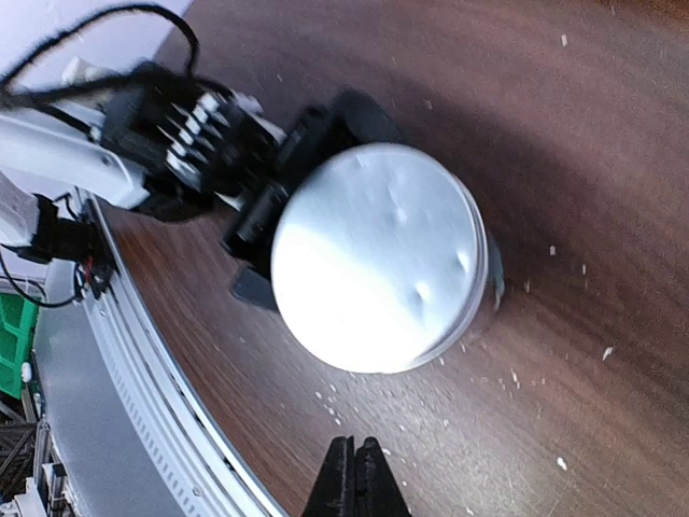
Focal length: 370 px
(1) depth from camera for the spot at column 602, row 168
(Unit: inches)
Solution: 7.0 inches
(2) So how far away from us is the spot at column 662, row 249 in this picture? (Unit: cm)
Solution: 15.3 centimeters
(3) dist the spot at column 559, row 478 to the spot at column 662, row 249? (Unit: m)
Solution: 0.144 meters
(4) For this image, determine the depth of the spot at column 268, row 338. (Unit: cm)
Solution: 27.5 centimeters
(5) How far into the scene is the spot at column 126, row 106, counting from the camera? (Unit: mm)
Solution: 185 millimeters
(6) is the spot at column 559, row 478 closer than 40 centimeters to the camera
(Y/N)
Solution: Y
